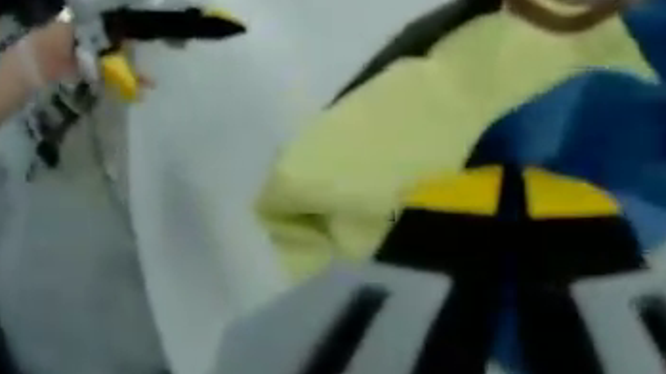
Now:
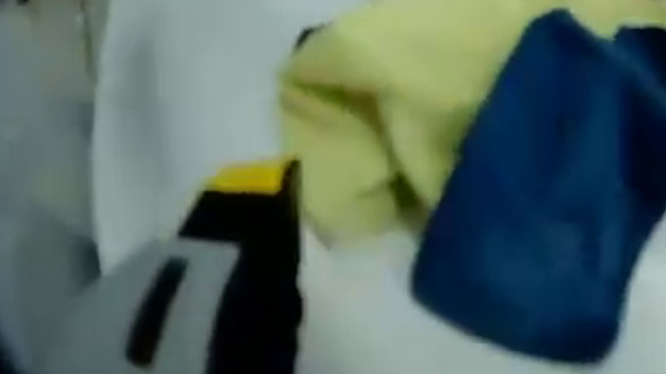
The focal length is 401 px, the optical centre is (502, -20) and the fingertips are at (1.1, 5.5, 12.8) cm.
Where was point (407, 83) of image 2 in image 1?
[353, 196]
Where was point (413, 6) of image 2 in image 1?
[349, 121]
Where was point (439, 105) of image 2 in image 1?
[381, 212]
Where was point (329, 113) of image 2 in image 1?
[306, 234]
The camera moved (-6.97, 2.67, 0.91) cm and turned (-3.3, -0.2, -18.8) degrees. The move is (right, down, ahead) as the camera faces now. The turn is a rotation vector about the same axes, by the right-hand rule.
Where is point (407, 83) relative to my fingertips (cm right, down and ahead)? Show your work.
Match in image 1: (353, 196)
Lens distortion: too large to triangulate
Estimated depth ~ 17.9 cm
Right of the camera ~ -4.4 cm
Down from the camera ~ 4.8 cm
From the fingertips = (right, down, depth) - fingertips = (-4.4, 4.8, 17.9) - (1.1, 5.5, 12.8) = (-5.5, -0.7, 5.1) cm
Is that point where the fingertips would close? no
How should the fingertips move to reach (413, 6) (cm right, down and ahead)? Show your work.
Match in image 1: (349, 121)
Lens distortion: too large to triangulate
Estimated depth ~ 23.3 cm
Right of the camera = (x - centre x) * depth / focal length = (413 - 502) * 23.3 / 401 = -5.2 cm
Down from the camera = (y - centre y) * depth / focal length = (6 - (-20)) * 23.3 / 401 = 1.5 cm
From the fingertips = (right, down, depth) - fingertips = (-5.2, 1.5, 23.3) - (1.1, 5.5, 12.8) = (-6.3, -4.0, 10.5) cm
Is that point where the fingertips would close? no
